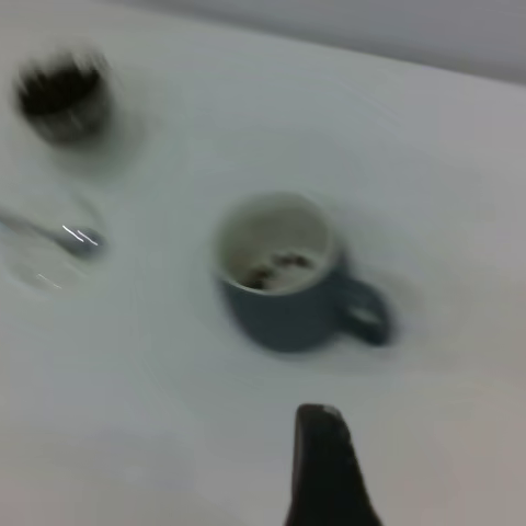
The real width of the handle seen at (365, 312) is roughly 1in.
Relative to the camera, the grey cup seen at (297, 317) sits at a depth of 15in.
